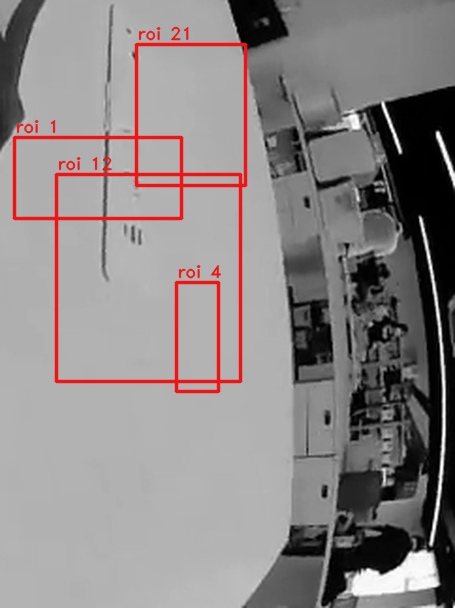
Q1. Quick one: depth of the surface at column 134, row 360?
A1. 0.29 m

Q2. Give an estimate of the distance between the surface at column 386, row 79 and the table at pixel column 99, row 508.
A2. 3.01 m

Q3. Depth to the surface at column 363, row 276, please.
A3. 4.93 m

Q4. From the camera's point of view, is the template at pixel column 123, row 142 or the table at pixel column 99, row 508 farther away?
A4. The template

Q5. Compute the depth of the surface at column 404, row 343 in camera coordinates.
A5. 5.57 m

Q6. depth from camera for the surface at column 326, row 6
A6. 1.96 m

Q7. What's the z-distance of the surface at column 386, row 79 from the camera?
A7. 2.38 m

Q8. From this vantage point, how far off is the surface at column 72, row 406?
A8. 0.22 m

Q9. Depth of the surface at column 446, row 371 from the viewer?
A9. 5.16 m

